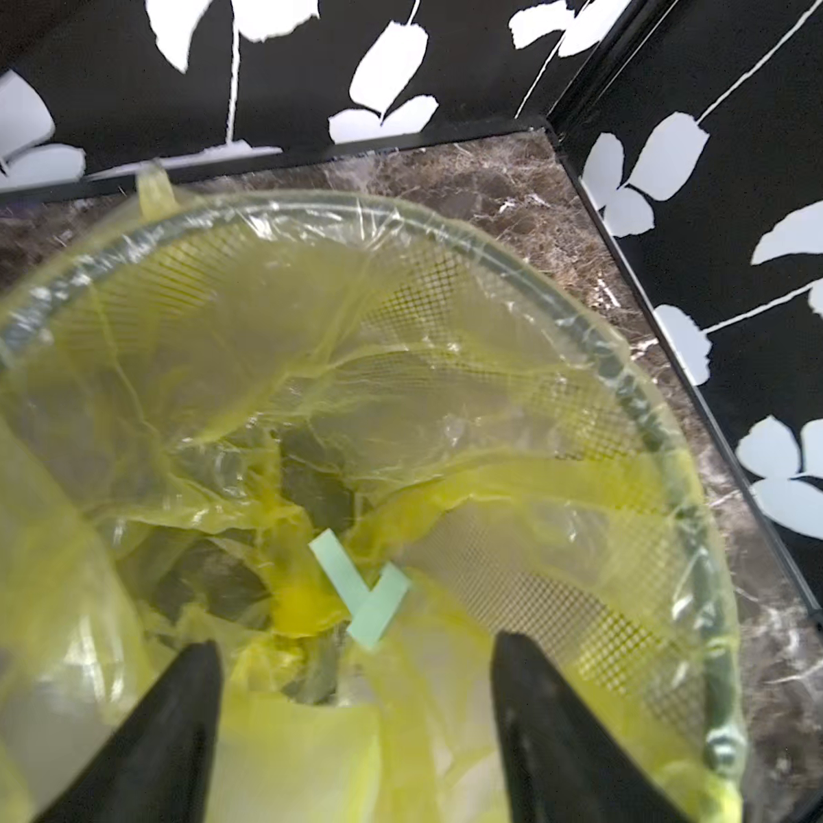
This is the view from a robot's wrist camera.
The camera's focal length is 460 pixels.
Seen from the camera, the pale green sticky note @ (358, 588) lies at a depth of 32.6 centimetres.
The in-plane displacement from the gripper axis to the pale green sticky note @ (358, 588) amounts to 0.9 centimetres to the right and 17.0 centimetres down.
